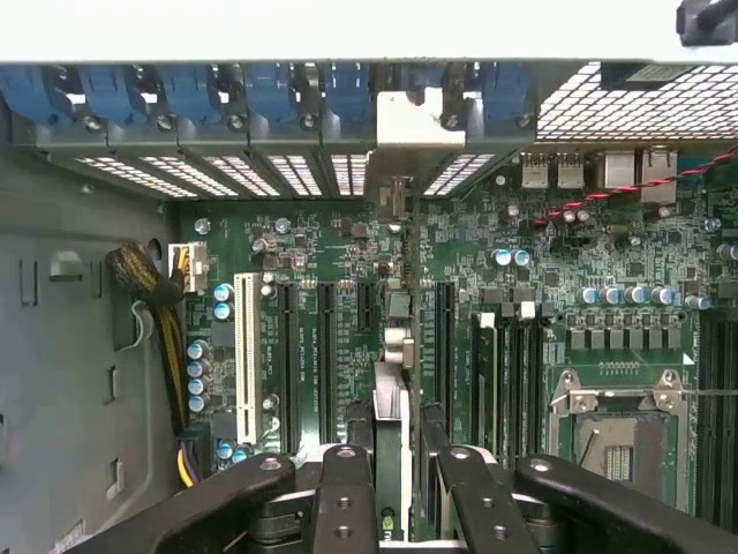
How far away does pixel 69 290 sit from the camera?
153mm

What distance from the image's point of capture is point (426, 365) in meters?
0.236

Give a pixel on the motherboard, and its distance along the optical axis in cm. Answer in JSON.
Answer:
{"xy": [346, 248], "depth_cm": 23.6}

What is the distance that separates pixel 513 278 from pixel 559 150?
6.7 centimetres

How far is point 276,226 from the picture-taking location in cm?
23.3

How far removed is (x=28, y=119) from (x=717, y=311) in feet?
0.980

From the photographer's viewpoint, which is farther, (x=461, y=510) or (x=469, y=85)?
(x=469, y=85)

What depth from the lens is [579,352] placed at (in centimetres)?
23.9

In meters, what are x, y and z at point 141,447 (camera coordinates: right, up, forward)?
(-0.102, -0.074, 0.203)

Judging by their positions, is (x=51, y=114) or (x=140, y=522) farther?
(x=51, y=114)

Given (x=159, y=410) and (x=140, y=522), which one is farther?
(x=159, y=410)

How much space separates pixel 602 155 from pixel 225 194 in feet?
0.584

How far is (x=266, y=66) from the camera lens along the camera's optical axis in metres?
0.108

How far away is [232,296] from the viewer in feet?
0.760

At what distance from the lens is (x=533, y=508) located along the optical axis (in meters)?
0.094

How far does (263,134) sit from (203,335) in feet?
0.460

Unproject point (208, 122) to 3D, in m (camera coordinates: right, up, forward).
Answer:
(-0.044, 0.044, 0.123)

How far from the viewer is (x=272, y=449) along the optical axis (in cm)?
23.4
